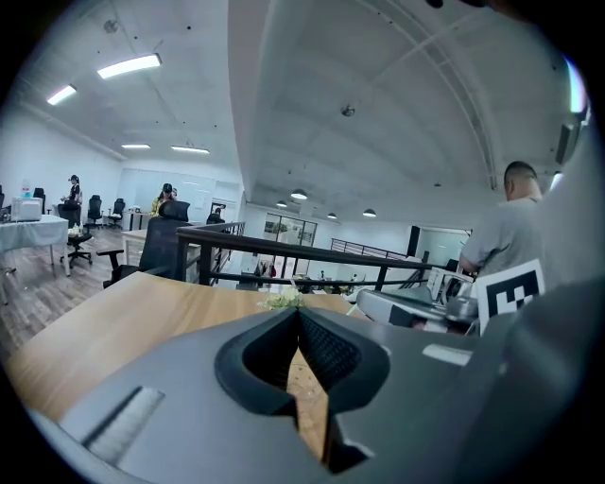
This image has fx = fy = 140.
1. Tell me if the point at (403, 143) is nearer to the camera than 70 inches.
no
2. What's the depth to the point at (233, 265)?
Somewhere near 3073 millimeters.
